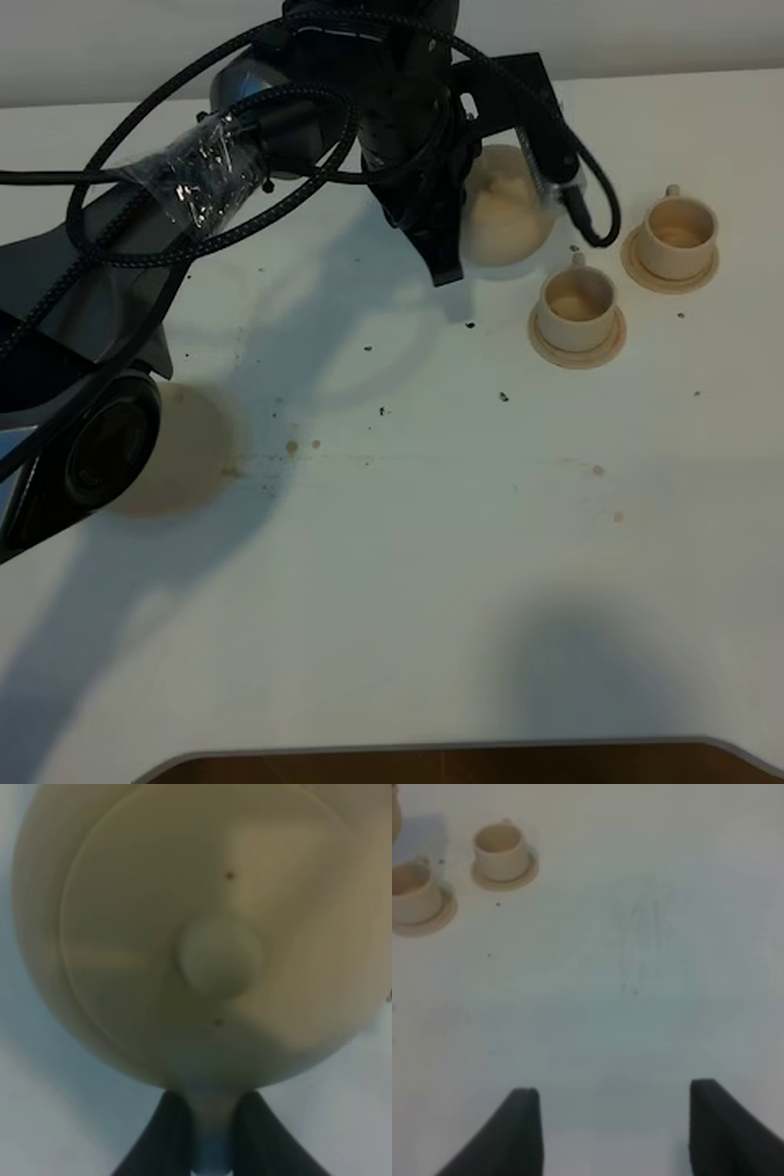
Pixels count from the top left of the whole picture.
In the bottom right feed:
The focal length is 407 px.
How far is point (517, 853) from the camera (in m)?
0.474
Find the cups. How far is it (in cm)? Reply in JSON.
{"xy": [408, 891], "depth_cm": 45.9}
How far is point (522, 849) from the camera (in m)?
0.478
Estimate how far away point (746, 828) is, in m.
0.553
